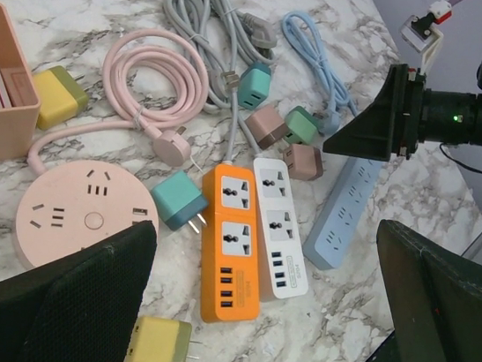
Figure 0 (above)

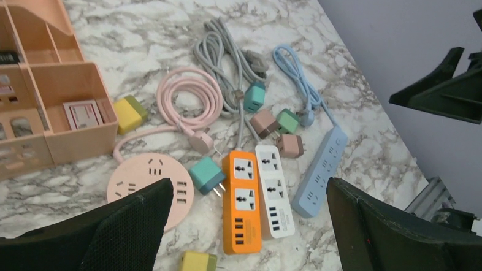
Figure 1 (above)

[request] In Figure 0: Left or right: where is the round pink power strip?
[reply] left
